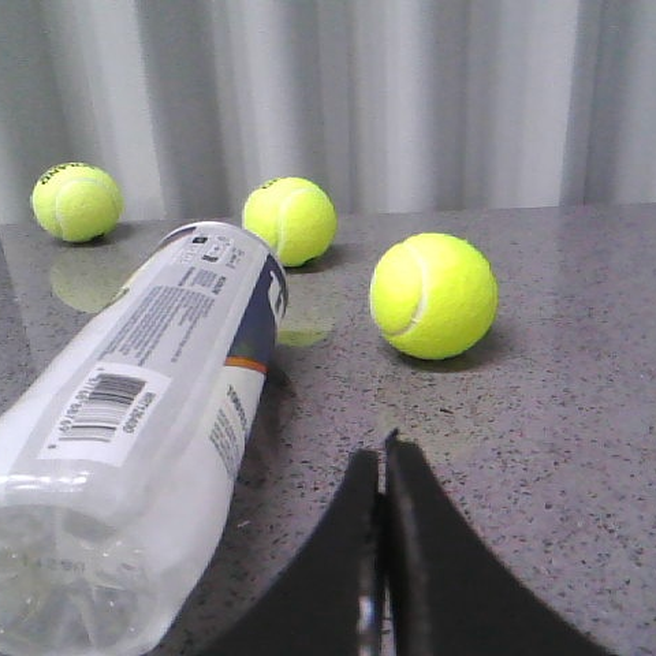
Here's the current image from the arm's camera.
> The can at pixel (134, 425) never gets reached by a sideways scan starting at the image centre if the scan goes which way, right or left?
right
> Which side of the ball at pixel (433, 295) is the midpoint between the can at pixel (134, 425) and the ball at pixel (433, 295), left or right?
left
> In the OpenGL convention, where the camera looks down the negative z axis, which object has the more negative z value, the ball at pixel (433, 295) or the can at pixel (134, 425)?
the ball
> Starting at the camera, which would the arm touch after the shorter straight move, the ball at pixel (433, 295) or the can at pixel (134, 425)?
the can
